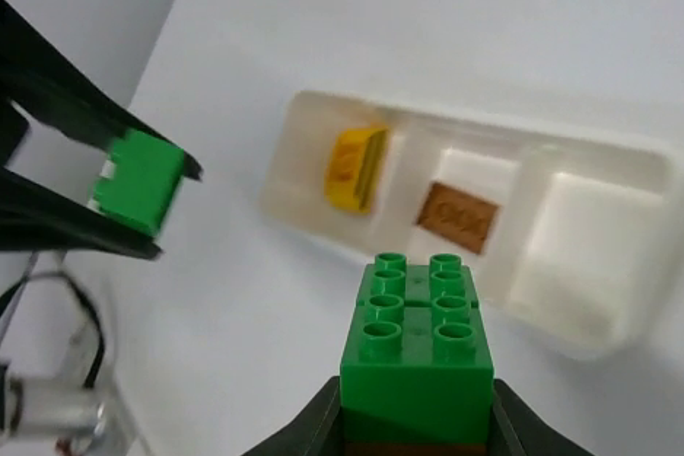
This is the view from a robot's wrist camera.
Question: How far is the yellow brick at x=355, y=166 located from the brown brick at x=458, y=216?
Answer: 99 mm.

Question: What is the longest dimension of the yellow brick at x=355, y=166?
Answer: 60 mm.

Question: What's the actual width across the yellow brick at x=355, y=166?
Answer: 40 mm.

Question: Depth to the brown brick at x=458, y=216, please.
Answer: 354 mm.

